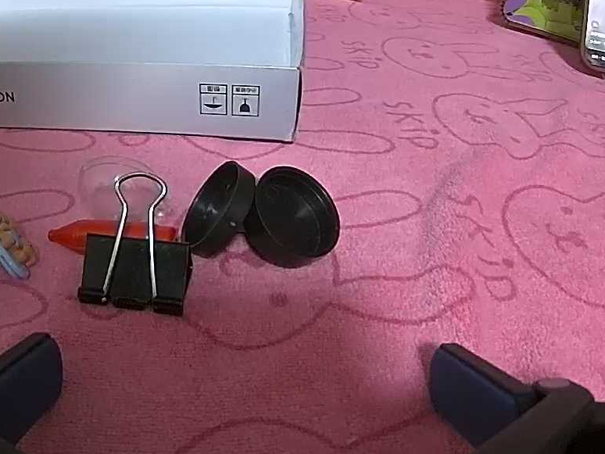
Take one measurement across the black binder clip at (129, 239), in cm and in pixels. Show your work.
True size ≈ 3.1 cm
Edge pixels: (92, 234), (188, 249)
Size in pixels = √((188 - 92)² + (249 - 234)²) = 97 px
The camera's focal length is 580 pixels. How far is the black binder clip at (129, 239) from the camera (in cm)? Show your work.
Distance from the camera = focal length · true size / size in pixels = 580 · 3.1 / 97 = 18.5 cm
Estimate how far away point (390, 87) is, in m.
0.333
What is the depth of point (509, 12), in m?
0.467
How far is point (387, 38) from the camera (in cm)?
41.8
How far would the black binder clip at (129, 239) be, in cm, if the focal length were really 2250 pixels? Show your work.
Distance from the camera = focal length · true size / size in pixels = 2250 · 3.1 / 97 = 71.9 cm
